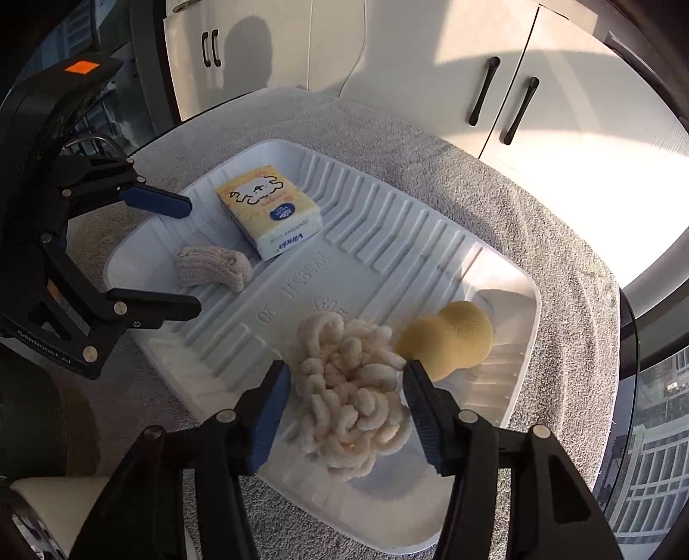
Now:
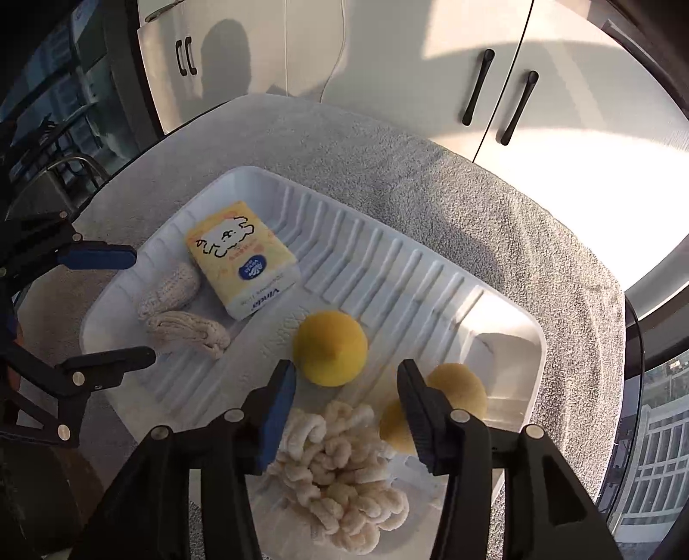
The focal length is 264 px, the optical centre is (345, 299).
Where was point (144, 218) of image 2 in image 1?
[174, 180]
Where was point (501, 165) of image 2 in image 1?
[504, 163]
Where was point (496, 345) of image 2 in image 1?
[495, 301]
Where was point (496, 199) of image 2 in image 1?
[497, 188]
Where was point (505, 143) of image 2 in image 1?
[507, 143]
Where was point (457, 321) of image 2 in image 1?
[460, 276]
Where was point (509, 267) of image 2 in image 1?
[506, 243]
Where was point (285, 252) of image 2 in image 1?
[312, 203]
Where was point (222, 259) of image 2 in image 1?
[254, 205]
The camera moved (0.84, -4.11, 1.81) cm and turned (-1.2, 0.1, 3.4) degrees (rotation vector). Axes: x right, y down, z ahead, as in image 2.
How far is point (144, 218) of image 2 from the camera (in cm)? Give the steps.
In image 1: (174, 180)
Lens distortion: too large to triangulate
Depth by eye ≈ 19.9 cm
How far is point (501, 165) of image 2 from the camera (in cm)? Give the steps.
In image 1: (504, 163)
Lens distortion: too large to triangulate
Depth by eye ≈ 31.1 cm
